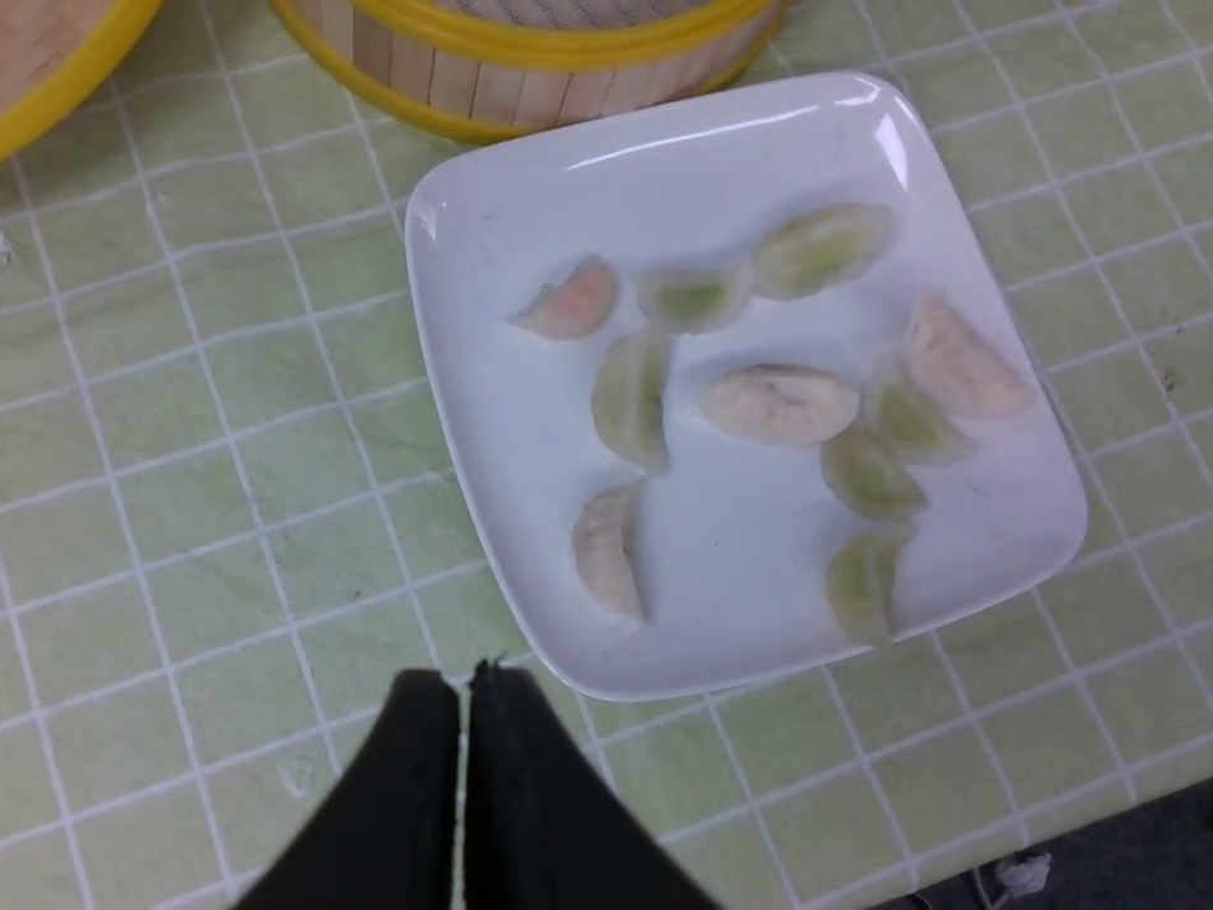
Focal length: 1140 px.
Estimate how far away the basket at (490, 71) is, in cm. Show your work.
True size ≈ 17.6 cm
Edges: (329, 71), (739, 71)
Apparent size = 739 − 329 = 410 px
Distance = focal length × true size ÷ apparent size = 1140 × 17.6 ÷ 410 = 48.9 cm
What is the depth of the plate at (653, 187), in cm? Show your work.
True size ≈ 23.7 cm
Edges: (664, 106), (807, 666)
Apparent size = √((807 − 664)² + (666 − 106)²) = 578 px
Distance = focal length × true size ÷ apparent size = 1140 × 23.7 ÷ 578 = 46.7 cm
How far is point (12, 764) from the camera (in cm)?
41.3
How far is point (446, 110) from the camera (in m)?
0.480
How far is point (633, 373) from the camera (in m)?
0.447
